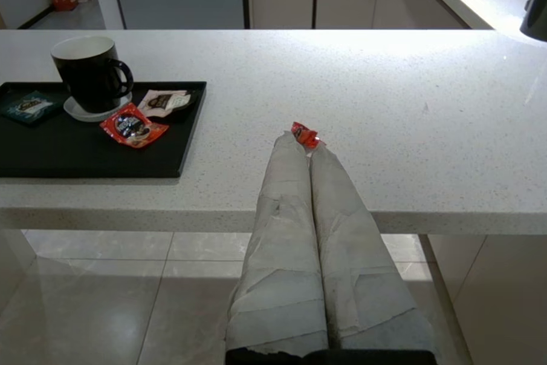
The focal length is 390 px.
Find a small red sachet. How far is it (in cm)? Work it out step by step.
Location: (129, 126)
Endpoints: (112, 115), (154, 140)
Span in the image = sqrt((154 - 112)^2 + (140 - 115)^2) = 49 px
Real span ≈ 7.4 cm
Depth = focal length * real span / span in the image = 390 * 7.4 / 49 = 58.9 cm
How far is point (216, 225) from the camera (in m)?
0.463
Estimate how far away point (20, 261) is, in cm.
138.9
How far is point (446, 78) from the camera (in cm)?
71.0
